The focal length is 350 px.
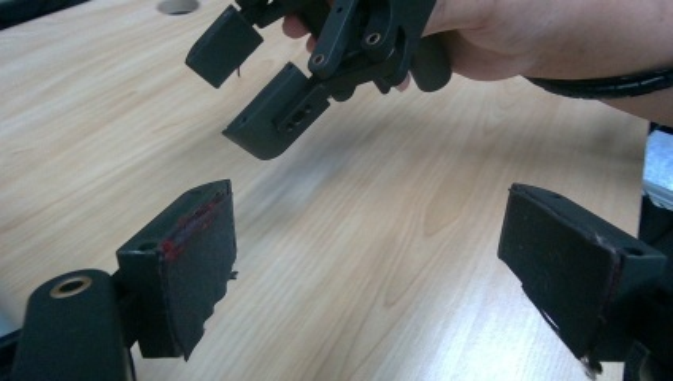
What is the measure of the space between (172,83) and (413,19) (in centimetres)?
26.7

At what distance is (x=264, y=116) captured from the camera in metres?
0.137

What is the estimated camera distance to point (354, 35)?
133mm

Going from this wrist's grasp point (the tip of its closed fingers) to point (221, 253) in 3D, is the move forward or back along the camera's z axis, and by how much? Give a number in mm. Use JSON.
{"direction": "back", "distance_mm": 26}

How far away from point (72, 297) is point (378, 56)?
11.1 cm

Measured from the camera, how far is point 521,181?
0.272 metres

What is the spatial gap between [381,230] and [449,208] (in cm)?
5.6

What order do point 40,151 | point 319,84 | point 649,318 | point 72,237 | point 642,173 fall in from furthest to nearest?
point 642,173 > point 40,151 > point 72,237 > point 319,84 > point 649,318

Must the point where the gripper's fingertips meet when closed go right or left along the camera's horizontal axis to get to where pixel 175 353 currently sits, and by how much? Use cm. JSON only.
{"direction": "left", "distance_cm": 4.1}

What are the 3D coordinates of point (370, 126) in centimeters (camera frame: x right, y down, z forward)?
(3.0, -5.7, 30.3)

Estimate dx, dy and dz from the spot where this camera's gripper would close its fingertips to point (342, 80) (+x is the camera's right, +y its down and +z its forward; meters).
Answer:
(-0.008, -0.050, 0.018)

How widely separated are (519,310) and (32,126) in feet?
1.260

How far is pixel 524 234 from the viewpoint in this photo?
0.296 feet

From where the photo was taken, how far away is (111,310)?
56 millimetres

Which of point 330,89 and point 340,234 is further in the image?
point 340,234

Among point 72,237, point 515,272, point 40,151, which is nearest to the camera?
point 515,272

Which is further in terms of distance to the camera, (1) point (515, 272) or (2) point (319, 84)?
(2) point (319, 84)

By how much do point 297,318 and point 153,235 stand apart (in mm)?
143

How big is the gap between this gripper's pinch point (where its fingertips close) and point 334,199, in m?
0.137

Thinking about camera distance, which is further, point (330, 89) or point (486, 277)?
point (486, 277)

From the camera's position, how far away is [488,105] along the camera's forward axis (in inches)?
13.09

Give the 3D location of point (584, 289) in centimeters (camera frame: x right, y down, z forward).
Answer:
(5.1, 2.0, 7.1)

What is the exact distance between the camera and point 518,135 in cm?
30.7

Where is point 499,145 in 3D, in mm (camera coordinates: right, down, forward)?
(141, -40, 298)

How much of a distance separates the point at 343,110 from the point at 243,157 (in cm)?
10.2

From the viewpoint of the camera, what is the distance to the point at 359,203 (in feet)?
0.816

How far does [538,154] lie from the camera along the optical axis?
0.294 m
